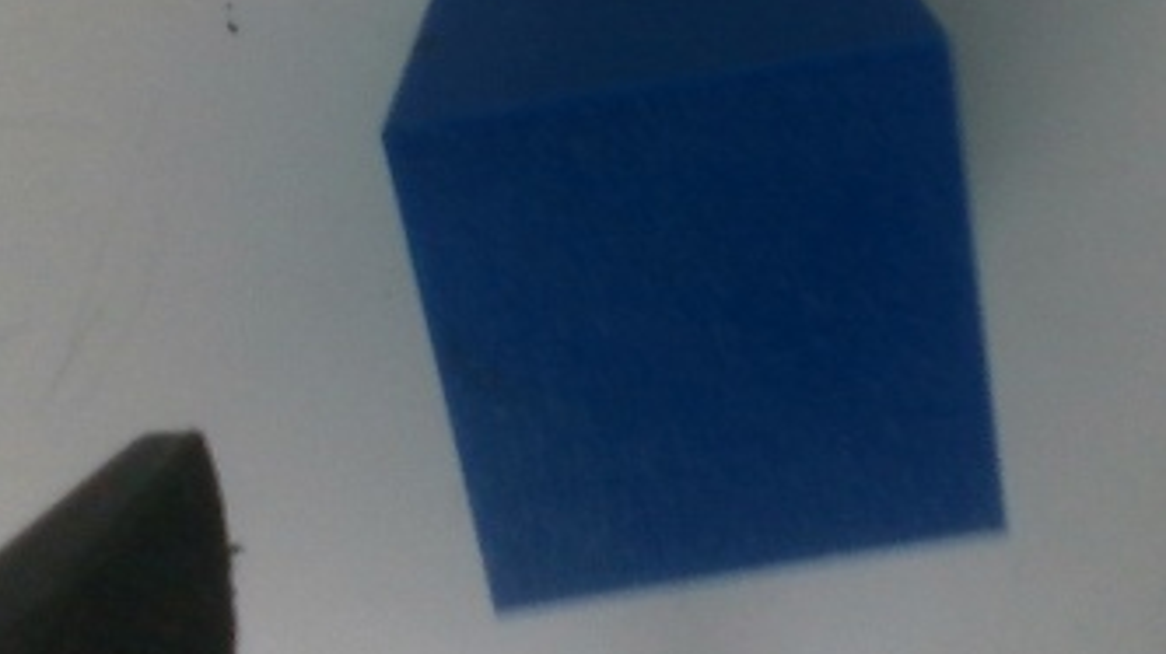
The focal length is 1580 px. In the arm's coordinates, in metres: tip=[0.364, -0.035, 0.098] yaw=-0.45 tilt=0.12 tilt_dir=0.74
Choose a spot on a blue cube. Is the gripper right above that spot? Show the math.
Blue cube: pixel (674, 131)
Spot straight below the gripper: (720, 431)
Gap right in the picture: about -0.002 m
Gap up in the picture: about 0.026 m
Picture right, in the arm's axes = (cos(yaw), sin(yaw)) = (cos(-0.45), sin(-0.45)) = (0.900, -0.435)
Picture up, in the arm's axes = (-sin(yaw), cos(yaw)) = (0.435, 0.900)
Move = gap right * picture right + gap up * picture up = -0.002 * (0.900, -0.435) + 0.026 * (0.435, 0.900) = (0.010, 0.024) m
New position = tip + move = (0.364, -0.035) + (0.010, 0.024) = (0.374, -0.011) m
Distance to move = sqrt(0.010^2 + 0.024^2) = 0.026 m
Lined up (within 0.02 m)? 0.026 >= 0.02, so no
